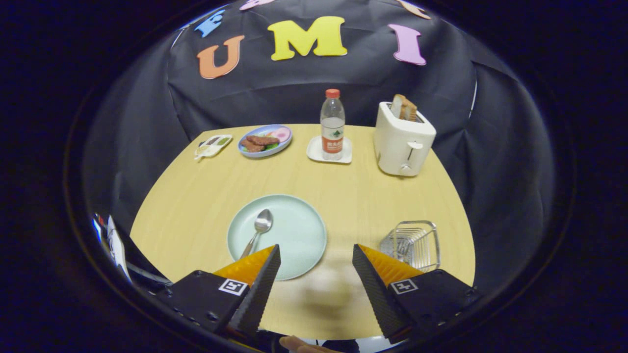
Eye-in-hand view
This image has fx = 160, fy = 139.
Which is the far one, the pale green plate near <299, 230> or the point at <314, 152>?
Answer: The point at <314, 152>
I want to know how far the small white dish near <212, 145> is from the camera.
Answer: ~560 millimetres
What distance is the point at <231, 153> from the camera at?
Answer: ~538 millimetres
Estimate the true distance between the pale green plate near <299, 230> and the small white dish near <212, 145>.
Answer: ~572 millimetres
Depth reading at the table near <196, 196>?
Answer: ~380 millimetres
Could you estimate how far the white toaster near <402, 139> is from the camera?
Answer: ~319 millimetres
